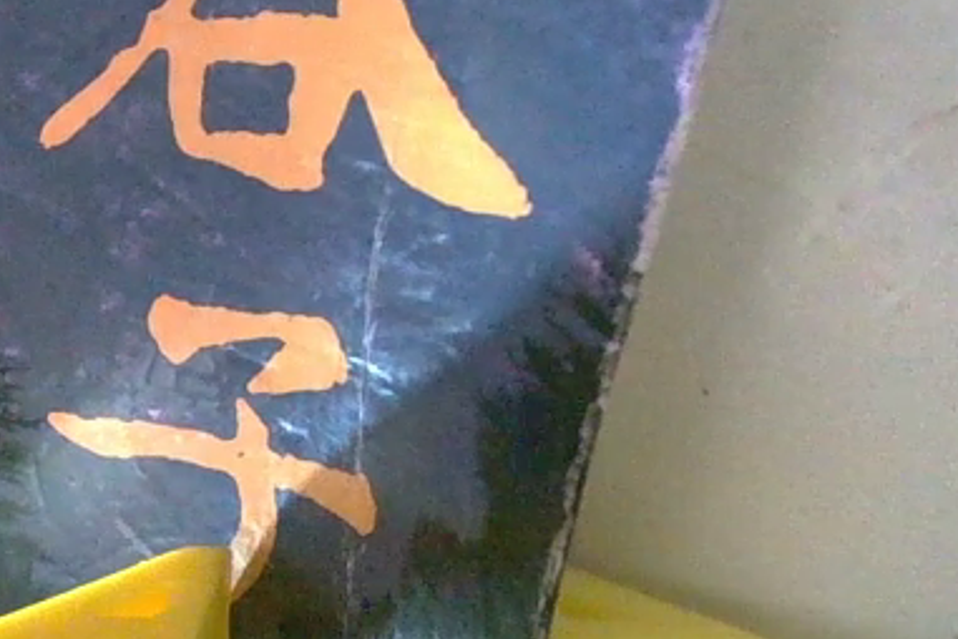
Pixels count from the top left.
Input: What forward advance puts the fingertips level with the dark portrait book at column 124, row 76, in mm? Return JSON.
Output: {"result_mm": 15}
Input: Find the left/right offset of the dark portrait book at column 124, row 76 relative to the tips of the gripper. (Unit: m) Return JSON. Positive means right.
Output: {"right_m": -0.021}
